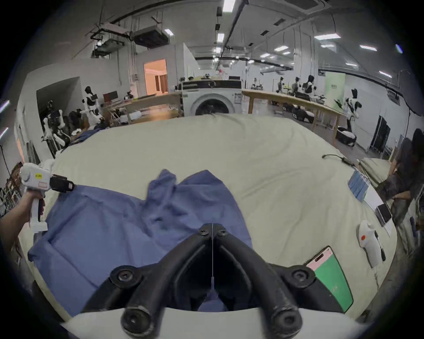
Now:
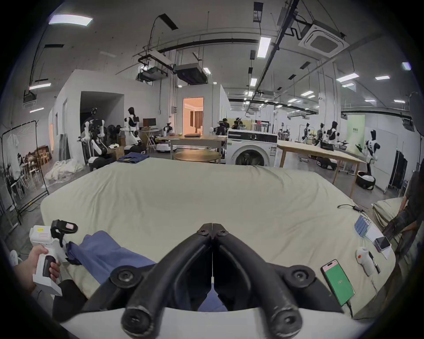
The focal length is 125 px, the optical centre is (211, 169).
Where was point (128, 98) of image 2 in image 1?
[85, 79]
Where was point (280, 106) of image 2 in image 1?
[252, 61]
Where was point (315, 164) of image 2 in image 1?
[291, 117]
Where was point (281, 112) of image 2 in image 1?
[253, 68]
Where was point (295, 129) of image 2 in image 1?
[269, 84]
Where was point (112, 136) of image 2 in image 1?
[74, 123]
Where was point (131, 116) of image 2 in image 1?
[89, 96]
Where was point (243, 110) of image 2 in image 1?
[212, 68]
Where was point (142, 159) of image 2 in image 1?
[91, 135]
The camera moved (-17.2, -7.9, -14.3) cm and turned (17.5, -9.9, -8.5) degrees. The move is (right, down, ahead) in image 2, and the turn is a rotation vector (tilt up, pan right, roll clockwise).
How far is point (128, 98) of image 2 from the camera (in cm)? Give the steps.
Same point in image 1: (85, 79)
Lens distortion: too large to triangulate
Estimated depth: about 379.6 cm
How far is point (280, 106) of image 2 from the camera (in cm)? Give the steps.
Same point in image 1: (252, 61)
Lens distortion: too large to triangulate
Estimated depth: about 647.6 cm
